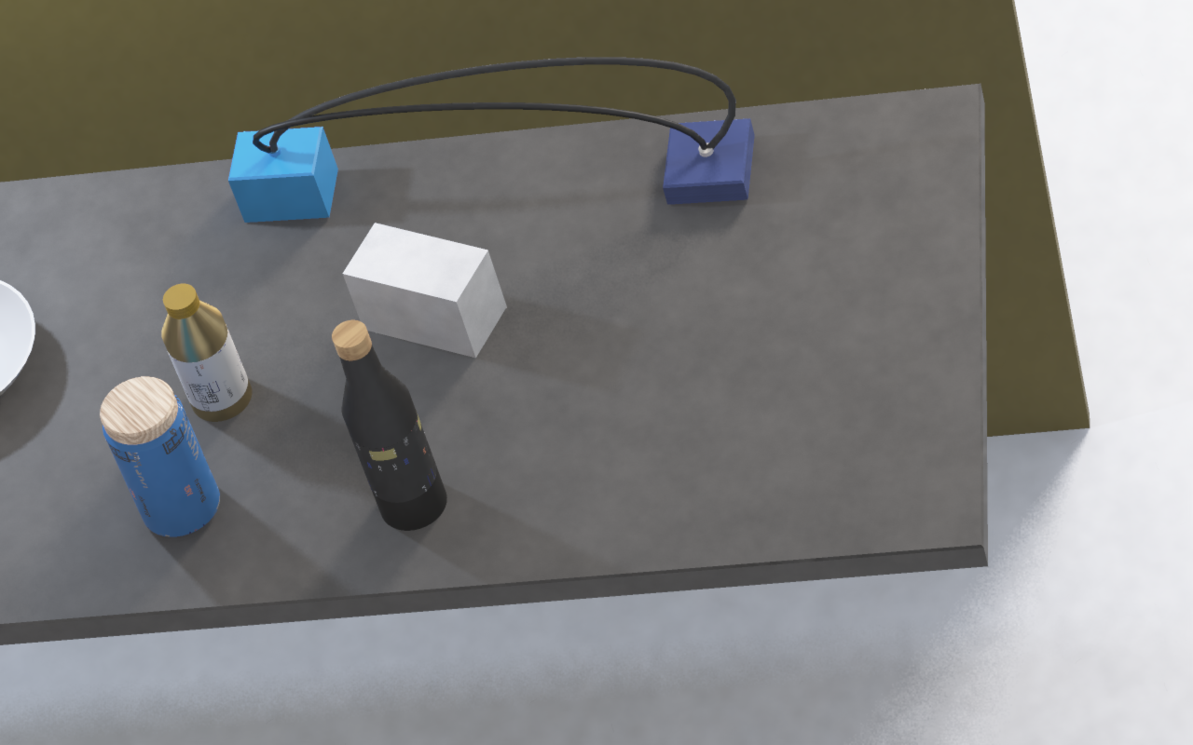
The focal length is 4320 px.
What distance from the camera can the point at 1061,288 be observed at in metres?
4.564

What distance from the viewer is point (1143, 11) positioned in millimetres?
5128

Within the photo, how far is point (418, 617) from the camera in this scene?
476.1 cm

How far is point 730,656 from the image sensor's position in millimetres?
4642

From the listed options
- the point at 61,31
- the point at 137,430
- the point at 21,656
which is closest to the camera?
the point at 137,430

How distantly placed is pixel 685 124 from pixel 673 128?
0.157 feet

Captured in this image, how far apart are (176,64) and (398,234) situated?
0.598m

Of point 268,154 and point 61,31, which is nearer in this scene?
point 268,154

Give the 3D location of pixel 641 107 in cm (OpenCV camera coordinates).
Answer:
(4.6, -26.9, 438.3)

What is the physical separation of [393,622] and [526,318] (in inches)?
38.05

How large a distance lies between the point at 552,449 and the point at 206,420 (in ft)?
1.076

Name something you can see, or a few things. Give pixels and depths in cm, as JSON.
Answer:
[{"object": "jar", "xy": [159, 456], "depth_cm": 369.9}, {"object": "block", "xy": [425, 290], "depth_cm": 380.8}]

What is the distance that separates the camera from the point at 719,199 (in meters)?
3.908

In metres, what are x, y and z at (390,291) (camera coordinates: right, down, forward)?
(-0.183, -0.071, 3.829)

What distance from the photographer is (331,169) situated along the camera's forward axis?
4.010 m

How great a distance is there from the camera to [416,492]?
3.703 m

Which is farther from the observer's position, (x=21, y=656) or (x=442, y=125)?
(x=21, y=656)

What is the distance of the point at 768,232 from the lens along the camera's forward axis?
3876 mm
